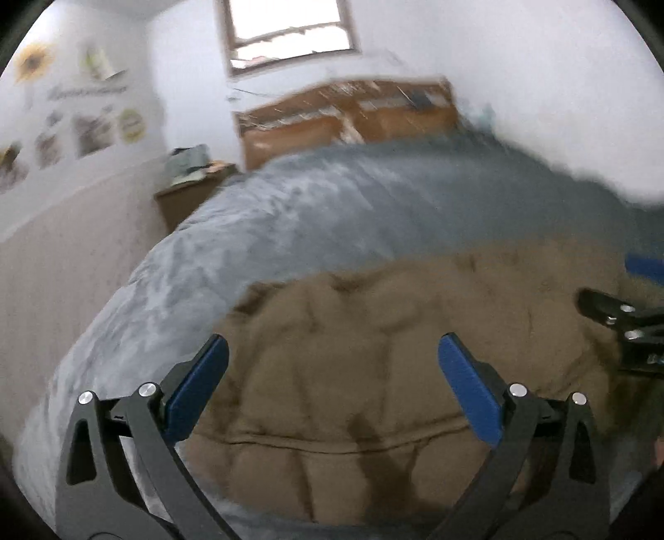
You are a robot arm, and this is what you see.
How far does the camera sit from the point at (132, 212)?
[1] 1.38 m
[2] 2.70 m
[1] 1.38 m
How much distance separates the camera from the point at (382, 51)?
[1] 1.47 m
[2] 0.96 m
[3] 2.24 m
[1] 1.47 m
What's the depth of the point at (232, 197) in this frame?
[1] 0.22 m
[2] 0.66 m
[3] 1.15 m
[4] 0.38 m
[3] 1.15 m
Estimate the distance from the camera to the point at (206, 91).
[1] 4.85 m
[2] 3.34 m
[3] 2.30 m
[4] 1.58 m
[4] 1.58 m
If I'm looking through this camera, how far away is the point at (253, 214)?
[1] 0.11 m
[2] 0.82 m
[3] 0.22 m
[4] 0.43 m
[2] 0.82 m
